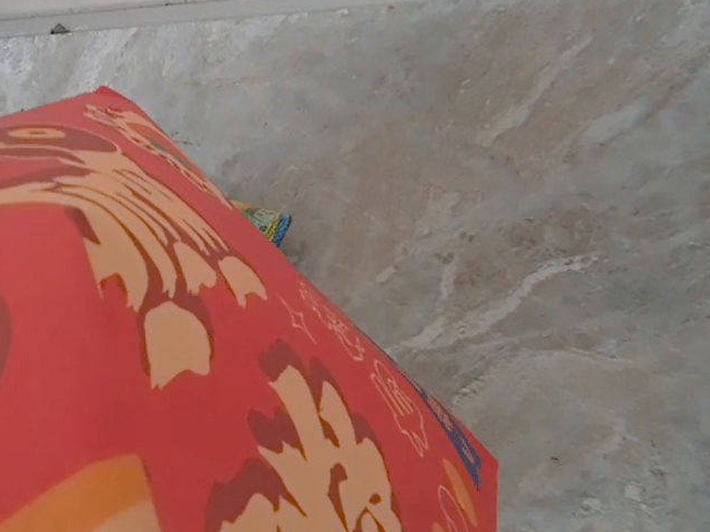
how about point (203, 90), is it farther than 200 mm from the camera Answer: yep
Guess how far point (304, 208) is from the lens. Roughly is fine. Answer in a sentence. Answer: The distance from the camera to point (304, 208) is 434 mm.
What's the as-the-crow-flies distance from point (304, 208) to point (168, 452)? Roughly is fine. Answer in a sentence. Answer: Measured point to point, point (304, 208) and point (168, 452) are 337 mm apart.
